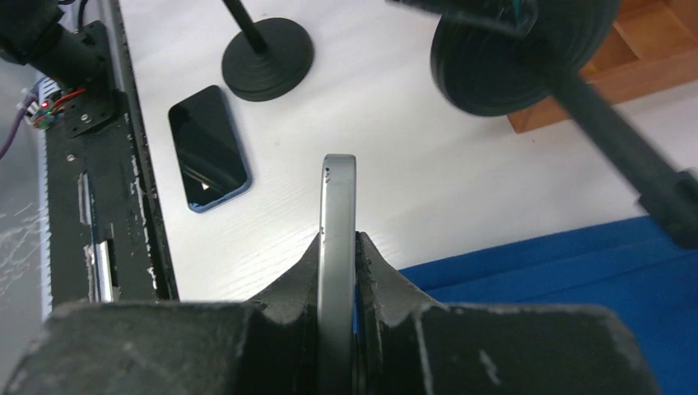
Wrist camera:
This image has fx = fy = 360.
teleop here, will the phone at (214, 172) fit between the pads at 130 mm open?
a) No
b) Yes

b

Which is closer: the phone at (214, 172), the blue cloth at (611, 265)?
a) the phone
b) the blue cloth

b

What's the spatial distance between the blue cloth at (611, 265) and the phone at (214, 172)?
a) 352 mm
b) 739 mm

a

